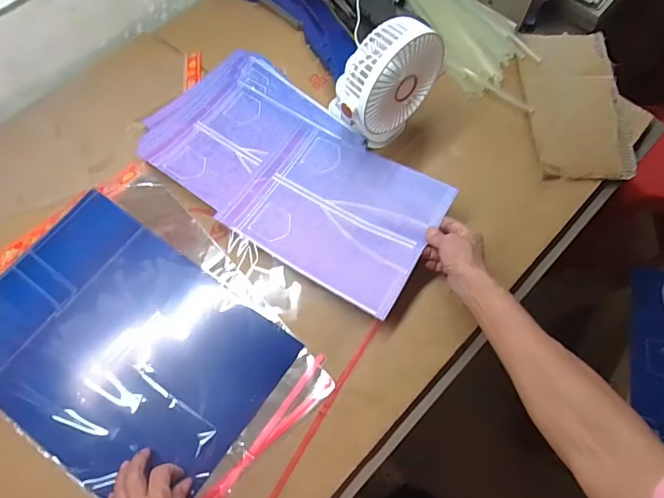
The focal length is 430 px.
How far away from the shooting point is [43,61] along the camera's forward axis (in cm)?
74.0

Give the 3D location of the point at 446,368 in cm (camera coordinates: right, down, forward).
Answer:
(15.0, 15.5, 55.3)

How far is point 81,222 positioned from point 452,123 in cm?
58.3

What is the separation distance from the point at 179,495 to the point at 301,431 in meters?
0.15

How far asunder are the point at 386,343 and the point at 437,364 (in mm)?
71

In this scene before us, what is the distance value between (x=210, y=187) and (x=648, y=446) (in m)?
0.57

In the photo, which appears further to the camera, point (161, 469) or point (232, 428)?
point (232, 428)

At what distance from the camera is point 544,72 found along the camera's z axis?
71.6 cm

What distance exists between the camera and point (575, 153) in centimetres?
65.7

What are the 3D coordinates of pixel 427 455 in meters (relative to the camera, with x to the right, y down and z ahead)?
(0.181, 0.392, 0.806)

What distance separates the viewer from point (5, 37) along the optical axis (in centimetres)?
68.7

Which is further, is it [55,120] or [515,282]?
[55,120]

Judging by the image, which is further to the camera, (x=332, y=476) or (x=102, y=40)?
(x=102, y=40)

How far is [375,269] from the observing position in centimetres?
57.0

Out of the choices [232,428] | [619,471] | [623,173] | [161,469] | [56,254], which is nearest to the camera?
[619,471]

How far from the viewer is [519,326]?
16.51 inches

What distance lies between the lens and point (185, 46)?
31.77 inches

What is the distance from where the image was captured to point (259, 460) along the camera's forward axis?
51.2cm

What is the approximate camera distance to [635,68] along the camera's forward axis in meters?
1.36

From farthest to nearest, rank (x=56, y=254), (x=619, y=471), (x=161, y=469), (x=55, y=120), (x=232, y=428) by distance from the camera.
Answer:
1. (x=55, y=120)
2. (x=56, y=254)
3. (x=232, y=428)
4. (x=161, y=469)
5. (x=619, y=471)

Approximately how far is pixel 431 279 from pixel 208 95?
46.9cm

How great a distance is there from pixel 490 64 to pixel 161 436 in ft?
2.48

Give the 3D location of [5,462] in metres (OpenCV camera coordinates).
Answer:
(-0.395, 0.258, 0.514)
